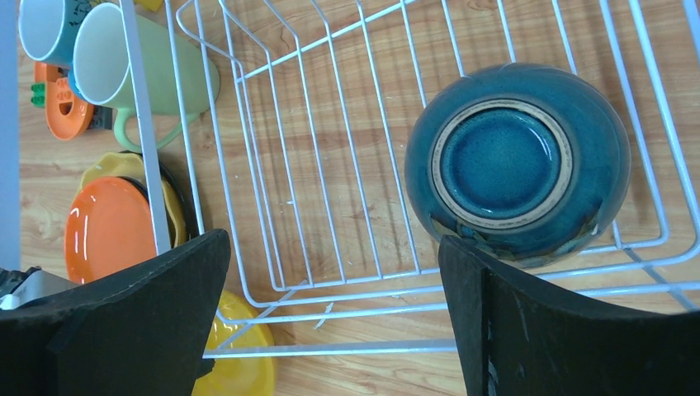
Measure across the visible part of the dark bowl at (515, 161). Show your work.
True span ≈ 10.9 cm
Opposite edges: (412, 127), (625, 196)
Apparent span = √((625 - 412)² + (196 - 127)²) = 224 px
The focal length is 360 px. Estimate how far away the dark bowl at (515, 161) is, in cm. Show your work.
Distance = focal length · true span / apparent span = 360 · 10.9 / 224 = 17.5 cm
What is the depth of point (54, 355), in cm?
6.0
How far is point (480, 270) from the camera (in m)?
0.101
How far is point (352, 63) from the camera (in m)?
0.299
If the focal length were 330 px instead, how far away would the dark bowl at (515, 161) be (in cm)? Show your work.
Distance = focal length · true span / apparent span = 330 · 10.9 / 224 = 16.1 cm
